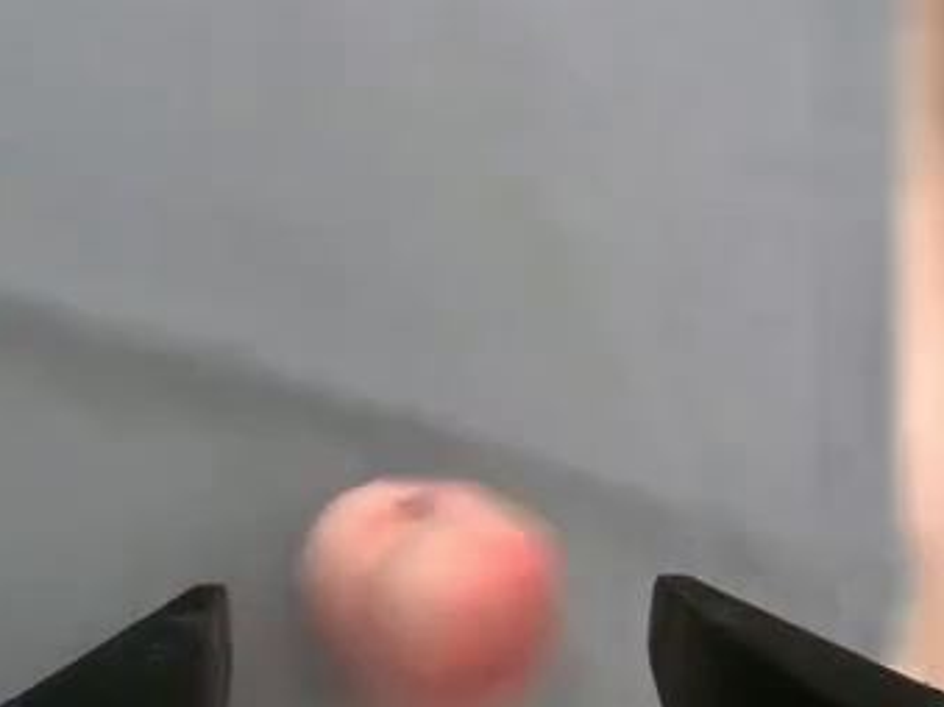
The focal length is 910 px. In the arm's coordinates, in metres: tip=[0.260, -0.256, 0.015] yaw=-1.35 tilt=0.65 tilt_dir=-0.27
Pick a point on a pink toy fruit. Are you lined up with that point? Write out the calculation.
Pink toy fruit: at (427, 599)
Going straight down, the gripper lands at: (435, 619)
Gap right in the image: about -0.001 m
Gap up in the image: about 0.002 m
Image right, in the arm's axes = (cos(yaw), sin(yaw)) = (cos(-1.35), sin(-1.35)) = (0.219, -0.976)
Image up, in the arm's axes = (-sin(yaw), cos(yaw)) = (0.976, 0.219)
Move = gap right * image right + gap up * image up = -0.001 * (0.219, -0.976) + 0.002 * (0.976, 0.219) = (0.002, 0.001) m
Target = tip + move = (0.260, -0.256) + (0.002, 0.001) = (0.262, -0.255) m
Length of the move = sqrt(0.002^2 + 0.001^2) = 0.002 m
Lined up (within 0.02 m)? 0.002 < 0.02, so yes
